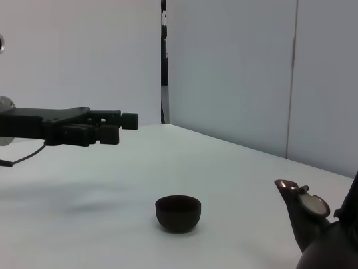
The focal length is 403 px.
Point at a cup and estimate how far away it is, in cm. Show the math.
Position in the image: (178, 212)
Edge pixels: (156, 214), (200, 214)
Apparent size = 200 − 156 = 44 px
Actual size ≈ 4.8 cm
Depth = focal length × actual size ÷ apparent size = 403 × 4.8 ÷ 44 = 44.0 cm
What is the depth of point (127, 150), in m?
0.788
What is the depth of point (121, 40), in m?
0.913
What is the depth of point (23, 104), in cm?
84.7
